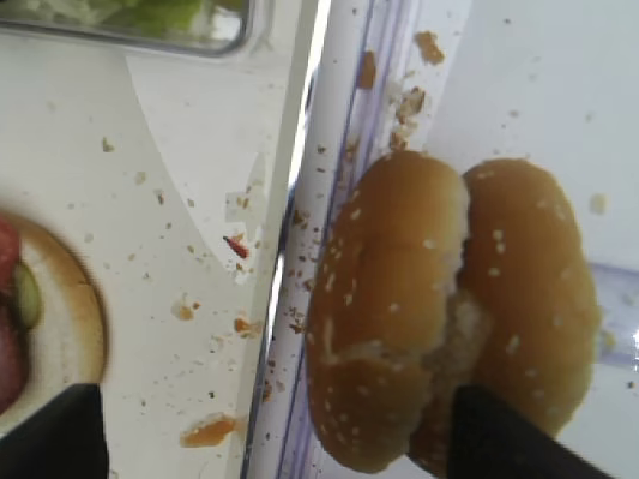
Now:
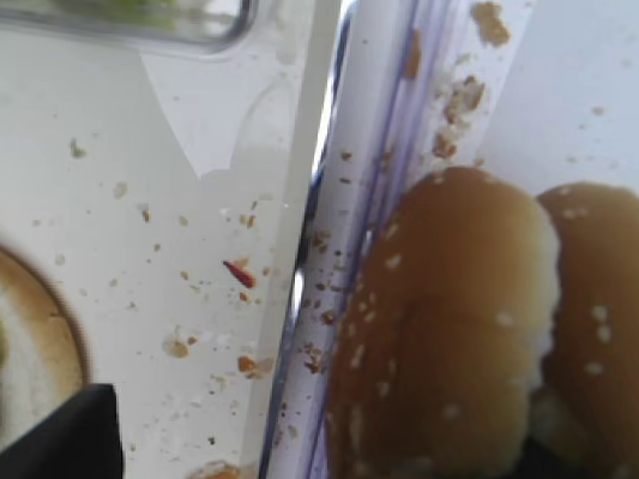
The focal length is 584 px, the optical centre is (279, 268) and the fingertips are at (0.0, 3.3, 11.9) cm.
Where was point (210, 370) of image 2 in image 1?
[211, 331]
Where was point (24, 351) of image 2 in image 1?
[57, 311]
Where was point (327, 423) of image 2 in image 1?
[308, 353]
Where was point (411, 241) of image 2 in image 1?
[367, 199]
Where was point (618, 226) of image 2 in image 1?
[512, 179]
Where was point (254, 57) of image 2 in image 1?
[249, 72]
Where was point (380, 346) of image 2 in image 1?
[346, 271]
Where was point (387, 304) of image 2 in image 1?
[351, 242]
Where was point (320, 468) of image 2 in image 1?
[304, 418]
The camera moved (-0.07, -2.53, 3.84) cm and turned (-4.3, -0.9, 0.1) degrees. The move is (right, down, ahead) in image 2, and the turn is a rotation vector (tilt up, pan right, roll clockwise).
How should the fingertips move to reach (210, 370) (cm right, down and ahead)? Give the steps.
Match in image 1: (211, 331)
Lens distortion: small
With the camera's turn undone = (211, 331) rotated by (4.3, 0.9, -0.1) degrees = (221, 287)
Parallax in y = 287 - 370 = -83 px
Pixels from centre = 287 - 268 = 19 px
Depth = (focal length * move down - pixels from centre * move ahead) / parallax = (584 * (-2.53) - 19 * 3.84) / (-83) = (-1477.52 - 72.96) / (-83) = -1550.48 / (-83) = 18.7 cm
Right of the camera = (x - centre x) * depth / focal length = (210 - 279) * 18.7 / 584 = -2.2 cm
Down from the camera = (y - centre y) * depth / focal length = (370 - 268) * 18.7 / 584 = 3.3 cm
From the fingertips = (right, down, depth) - fingertips = (-2.2, 3.3, 18.7) - (0.0, 3.3, 11.9) = (-2.2, 0.0, 6.8) cm
Between the fingers? no
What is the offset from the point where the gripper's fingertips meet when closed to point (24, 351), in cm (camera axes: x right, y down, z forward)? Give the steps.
Match in image 1: (57, 311)
Lens distortion: small
With the camera's turn undone = (57, 311) rotated by (4.3, 0.9, -0.1) degrees = (68, 267)
Parallax in y = 267 - 351 = -84 px
Pixels from centre = 267 - 268 = -1 px
Depth = (focal length * move down - pixels from centre * move ahead) / parallax = (584 * (-2.53) - (-1) * 3.84) / (-84) = (-1477.52 - (-3.84)) / (-84) = -1473.68 / (-84) = 17.5 cm
Right of the camera = (x - centre x) * depth / focal length = (24 - 279) * 17.5 / 584 = -7.6 cm
Down from the camera = (y - centre y) * depth / focal length = (351 - 268) * 17.5 / 584 = 2.5 cm
From the fingertips = (right, down, depth) - fingertips = (-7.6, 2.5, 17.5) - (0.0, 3.3, 11.9) = (-7.6, -0.8, 5.6) cm
Between the fingers? no
